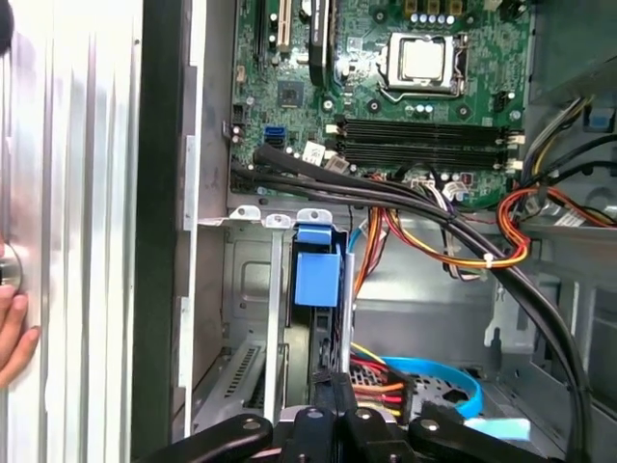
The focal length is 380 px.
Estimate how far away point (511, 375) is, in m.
0.318
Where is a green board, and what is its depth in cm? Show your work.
Location: (497, 42)
Endpoints: (234, 82), (525, 82)
Size in pixels = 525 − 234 = 291 px
True size ≈ 24.7 cm
Depth = focal length × true size ÷ size in pixels = 380 × 24.7 ÷ 291 = 32.3 cm
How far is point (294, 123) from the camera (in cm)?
32.5
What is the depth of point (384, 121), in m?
0.320
